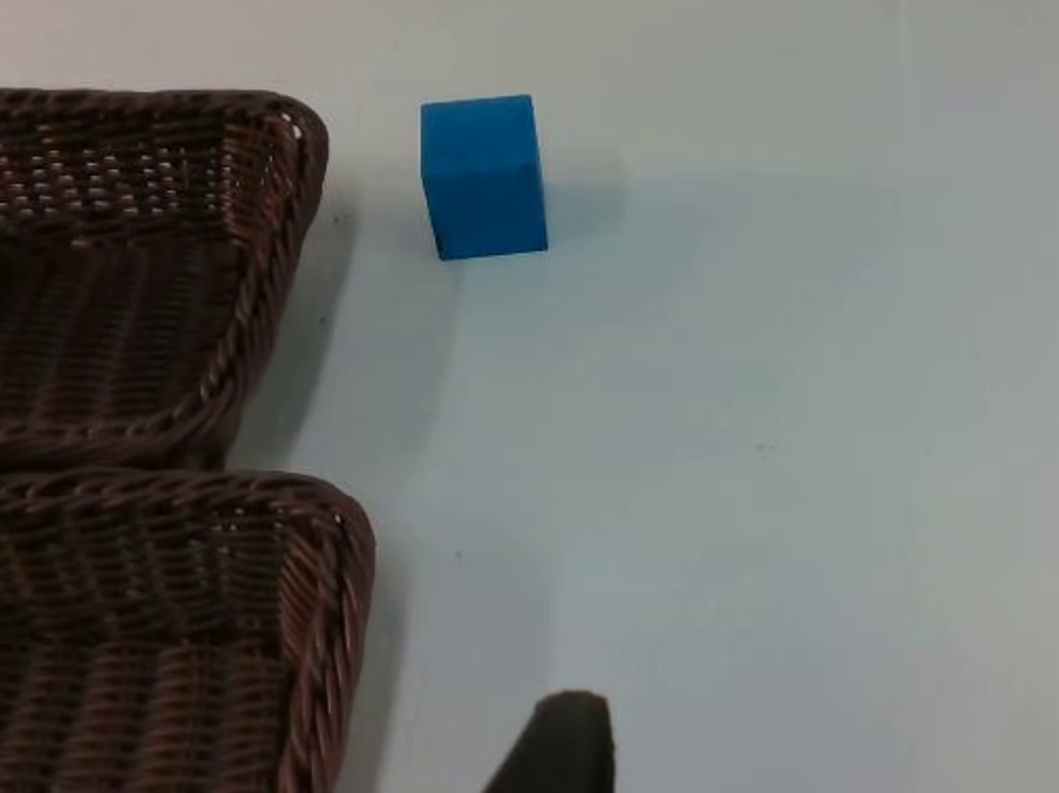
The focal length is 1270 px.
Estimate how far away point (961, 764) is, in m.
0.408
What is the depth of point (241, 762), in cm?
40.3
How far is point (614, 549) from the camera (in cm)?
46.7
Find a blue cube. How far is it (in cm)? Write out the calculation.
Position in the image: (486, 172)
Opposite edges: (474, 101), (489, 257)
Span in the image = √((489 - 474)² + (257 - 101)²) = 157 px
Actual span ≈ 6.8 cm
Distance = focal length · actual span / span in the image = 1270 · 6.8 / 157 = 55.0 cm
